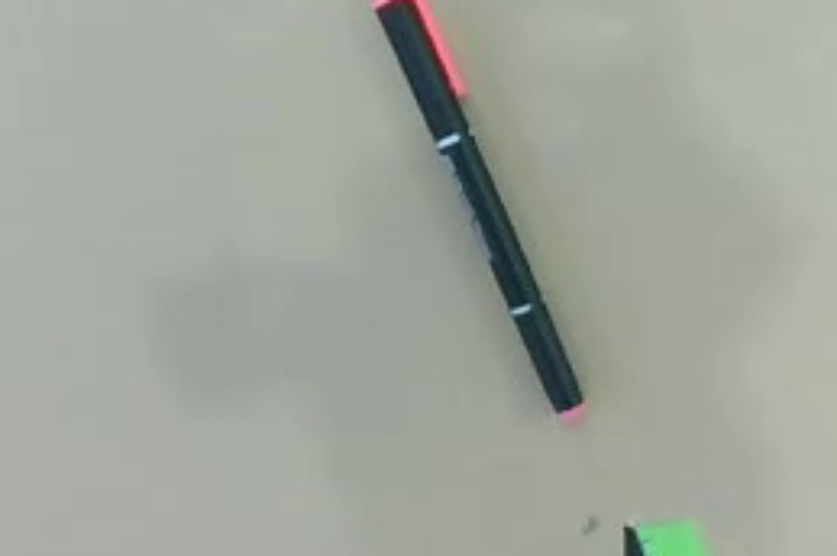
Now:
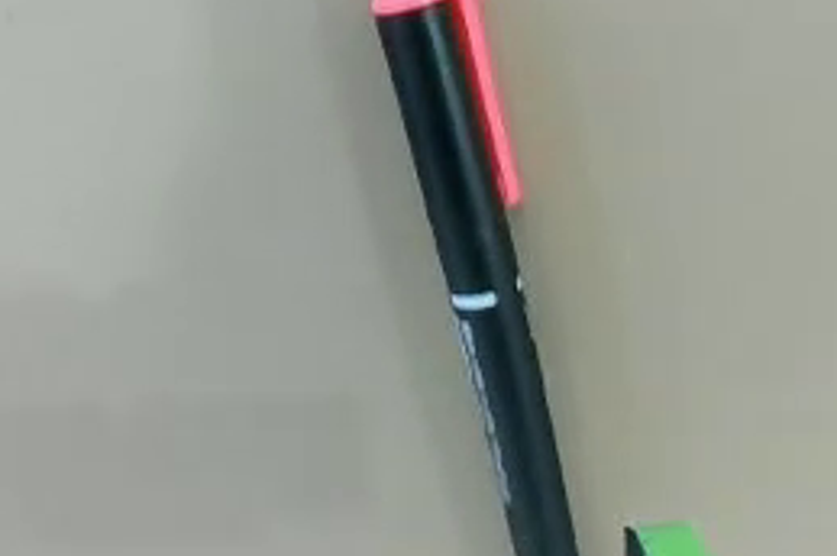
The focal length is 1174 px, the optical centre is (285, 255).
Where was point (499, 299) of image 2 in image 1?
[460, 137]
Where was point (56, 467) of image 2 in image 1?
[240, 320]
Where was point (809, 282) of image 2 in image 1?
[627, 112]
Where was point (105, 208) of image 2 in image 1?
[255, 152]
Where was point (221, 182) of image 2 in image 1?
[315, 124]
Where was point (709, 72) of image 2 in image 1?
[544, 14]
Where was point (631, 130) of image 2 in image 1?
[513, 52]
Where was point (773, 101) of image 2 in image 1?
[580, 21]
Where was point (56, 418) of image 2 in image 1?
[238, 287]
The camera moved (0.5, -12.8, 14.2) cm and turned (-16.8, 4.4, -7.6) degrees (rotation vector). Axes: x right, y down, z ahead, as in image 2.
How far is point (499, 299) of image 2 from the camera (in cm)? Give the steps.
Same point in image 1: (460, 137)
Lens distortion: small
Without the rotation = (460, 137) rotated by (16.8, -4.4, 7.6) degrees = (417, -208)
Shift in y = -208 - 299 = -507 px
Pixels from centre = -208 - 255 = -463 px
Depth = (focal length · move down - pixels from centre · move ahead) / shift = (1174 · (-12.8) - (-463) · 14.2) / (-507) = (-15027.2 - (-6574.6)) / (-507) = -8452.6 / (-507) = 16.7 cm
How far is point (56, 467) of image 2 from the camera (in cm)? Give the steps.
Same point in image 1: (240, 320)
Lens distortion: small
Without the rotation = (240, 320) rotated by (16.8, -4.4, 7.6) degrees = (161, -43)
Shift in y = -43 - 467 = -510 px
Pixels from centre = -43 - 255 = -298 px
Depth = (focal length · move down - pixels from centre · move ahead) / shift = (1174 · (-12.8) - (-298) · 14.2) / (-510) = (-15027.2 - (-4231.6)) / (-510) = -10795.6 / (-510) = 21.2 cm
